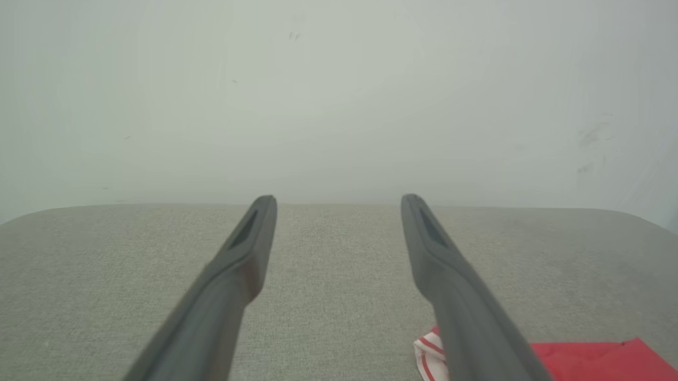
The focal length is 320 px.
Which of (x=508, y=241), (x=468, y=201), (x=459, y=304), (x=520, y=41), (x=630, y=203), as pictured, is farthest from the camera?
(x=630, y=203)

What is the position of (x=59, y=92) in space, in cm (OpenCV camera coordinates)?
(-50.3, -17.7, 56.5)

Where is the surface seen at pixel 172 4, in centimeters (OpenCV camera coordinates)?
(-28.0, -31.5, 52.8)

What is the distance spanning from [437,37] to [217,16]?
0.41 m

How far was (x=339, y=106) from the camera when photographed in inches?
24.99

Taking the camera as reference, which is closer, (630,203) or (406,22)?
(406,22)

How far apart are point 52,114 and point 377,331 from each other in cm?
68.9

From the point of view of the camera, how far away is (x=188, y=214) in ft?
1.49

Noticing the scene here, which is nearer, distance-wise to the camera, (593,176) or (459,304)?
(459,304)

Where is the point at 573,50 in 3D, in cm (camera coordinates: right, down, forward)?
(50.6, -30.4, 64.4)

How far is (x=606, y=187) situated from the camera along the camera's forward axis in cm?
81.5

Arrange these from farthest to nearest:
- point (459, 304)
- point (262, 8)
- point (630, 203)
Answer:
1. point (630, 203)
2. point (262, 8)
3. point (459, 304)

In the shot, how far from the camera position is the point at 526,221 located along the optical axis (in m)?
0.50

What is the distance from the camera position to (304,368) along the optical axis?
24.5cm

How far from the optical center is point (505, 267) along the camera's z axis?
1.236 feet

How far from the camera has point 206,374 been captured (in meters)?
0.06

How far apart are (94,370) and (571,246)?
1.809ft

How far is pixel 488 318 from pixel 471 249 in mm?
377

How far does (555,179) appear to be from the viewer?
2.554 ft

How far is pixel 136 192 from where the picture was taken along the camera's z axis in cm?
66.5

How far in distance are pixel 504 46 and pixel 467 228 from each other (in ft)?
1.36

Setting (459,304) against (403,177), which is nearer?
(459,304)

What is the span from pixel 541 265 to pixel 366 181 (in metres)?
0.40
